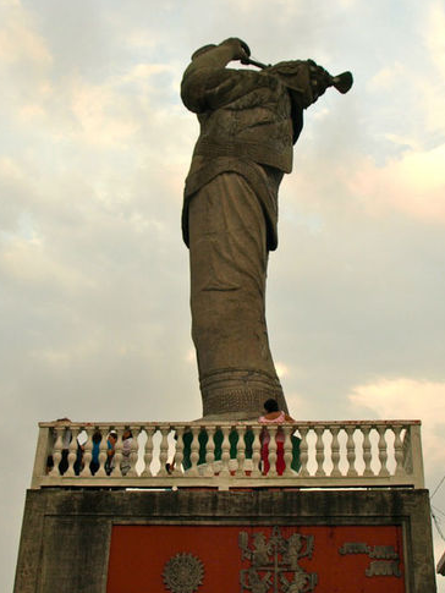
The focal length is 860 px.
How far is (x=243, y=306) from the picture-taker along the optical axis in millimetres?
14432

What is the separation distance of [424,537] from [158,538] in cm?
323

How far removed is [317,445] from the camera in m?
10.8

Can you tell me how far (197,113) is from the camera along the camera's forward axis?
53.4 ft

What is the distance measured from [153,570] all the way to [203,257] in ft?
20.2

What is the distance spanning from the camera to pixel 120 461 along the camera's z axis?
1109 centimetres

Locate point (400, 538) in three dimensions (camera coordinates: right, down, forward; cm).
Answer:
(214, 291, 1026)

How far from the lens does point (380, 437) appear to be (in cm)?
1088

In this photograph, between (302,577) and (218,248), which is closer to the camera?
(302,577)

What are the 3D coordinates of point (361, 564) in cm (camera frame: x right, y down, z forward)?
(165, 319, 1014)

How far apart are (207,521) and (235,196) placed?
6.54 meters

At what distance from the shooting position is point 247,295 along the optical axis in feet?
47.8

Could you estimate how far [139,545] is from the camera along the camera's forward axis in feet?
34.5

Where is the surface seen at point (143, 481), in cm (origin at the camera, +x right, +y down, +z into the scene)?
(-101, 235, 1088)

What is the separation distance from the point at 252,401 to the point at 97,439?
2934mm

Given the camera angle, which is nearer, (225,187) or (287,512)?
(287,512)

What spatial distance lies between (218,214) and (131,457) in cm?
545

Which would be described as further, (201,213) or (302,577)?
(201,213)

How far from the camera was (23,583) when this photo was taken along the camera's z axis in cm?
1043

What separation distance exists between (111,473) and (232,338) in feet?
12.4

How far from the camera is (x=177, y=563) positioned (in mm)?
10342
